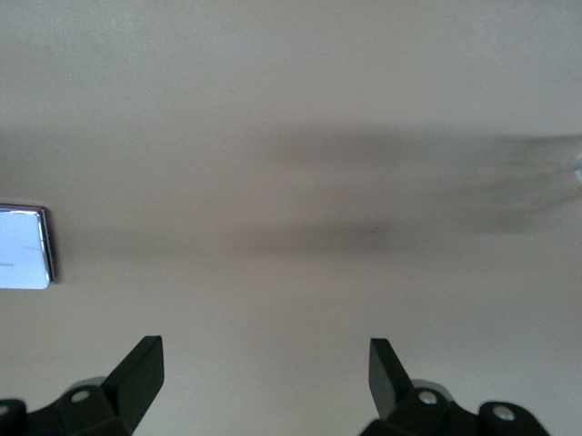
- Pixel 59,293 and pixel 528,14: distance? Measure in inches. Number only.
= 20.9
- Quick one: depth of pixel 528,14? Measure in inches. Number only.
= 12.0
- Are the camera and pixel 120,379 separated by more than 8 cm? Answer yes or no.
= Yes
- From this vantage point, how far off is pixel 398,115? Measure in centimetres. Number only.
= 32.9
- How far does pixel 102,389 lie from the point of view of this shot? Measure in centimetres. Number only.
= 11.4
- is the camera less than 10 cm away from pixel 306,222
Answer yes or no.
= No
